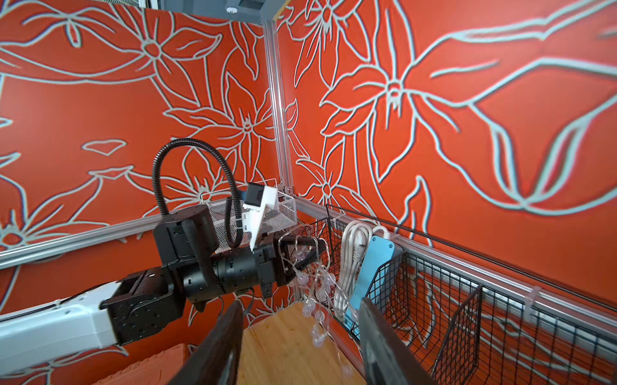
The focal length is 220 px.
Input: From the wrist camera view, how far is the blue power strip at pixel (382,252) from the fingertips?
Output: 0.324 m.
